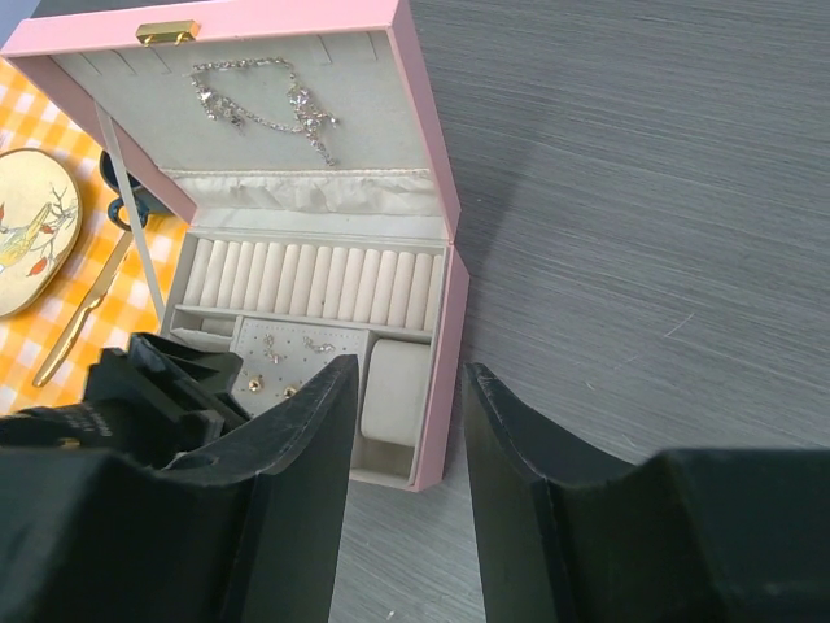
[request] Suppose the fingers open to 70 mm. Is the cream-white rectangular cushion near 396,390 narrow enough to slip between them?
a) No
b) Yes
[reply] b) Yes
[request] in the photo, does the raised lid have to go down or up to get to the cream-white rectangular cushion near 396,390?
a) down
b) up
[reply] a) down
